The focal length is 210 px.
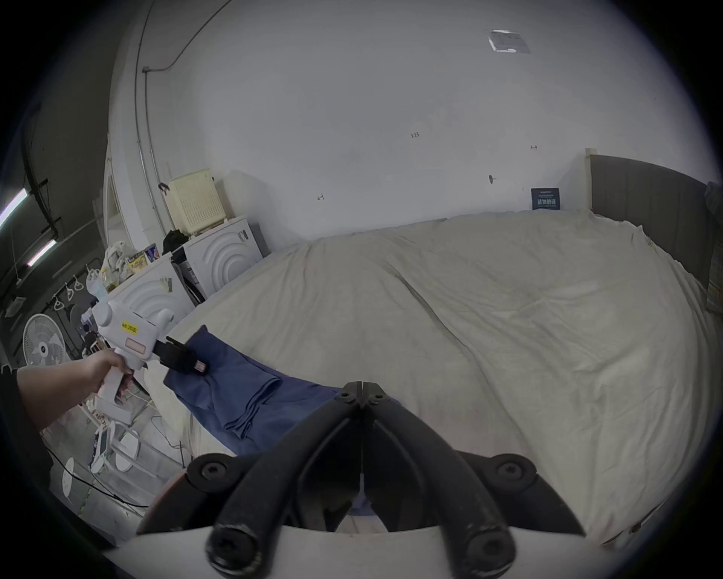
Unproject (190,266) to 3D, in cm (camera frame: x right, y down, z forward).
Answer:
(-98.1, -13.3, 97.3)

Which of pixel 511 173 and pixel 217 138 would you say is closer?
pixel 511 173

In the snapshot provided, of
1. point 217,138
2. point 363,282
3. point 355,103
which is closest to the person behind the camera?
point 363,282

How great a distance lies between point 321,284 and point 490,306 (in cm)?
48.8

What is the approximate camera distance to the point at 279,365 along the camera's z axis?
401 millimetres

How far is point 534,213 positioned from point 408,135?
0.721 m

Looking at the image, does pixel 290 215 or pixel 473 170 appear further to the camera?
pixel 290 215

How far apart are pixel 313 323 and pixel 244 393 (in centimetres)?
23.3

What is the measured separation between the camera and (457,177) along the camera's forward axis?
3.018 feet

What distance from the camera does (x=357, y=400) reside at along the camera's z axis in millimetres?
92

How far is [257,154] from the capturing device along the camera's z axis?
3.930 feet

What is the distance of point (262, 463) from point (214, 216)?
70.59 inches

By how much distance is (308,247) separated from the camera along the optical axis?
3.860 feet

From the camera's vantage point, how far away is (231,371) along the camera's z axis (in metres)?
0.338

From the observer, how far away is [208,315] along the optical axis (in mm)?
758

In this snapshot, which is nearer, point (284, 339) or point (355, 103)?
point (284, 339)

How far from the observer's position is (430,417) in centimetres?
23.9

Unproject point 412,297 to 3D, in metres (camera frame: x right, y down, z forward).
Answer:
(0.115, 0.017, 0.471)

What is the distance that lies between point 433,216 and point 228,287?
1.168 metres

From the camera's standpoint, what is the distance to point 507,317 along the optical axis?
328 millimetres

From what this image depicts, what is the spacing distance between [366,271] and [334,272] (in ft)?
0.416

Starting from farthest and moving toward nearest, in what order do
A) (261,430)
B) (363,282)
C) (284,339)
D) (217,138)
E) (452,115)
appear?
1. (217,138)
2. (452,115)
3. (363,282)
4. (284,339)
5. (261,430)

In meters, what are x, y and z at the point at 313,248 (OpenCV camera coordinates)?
(-0.261, -0.223, 1.126)
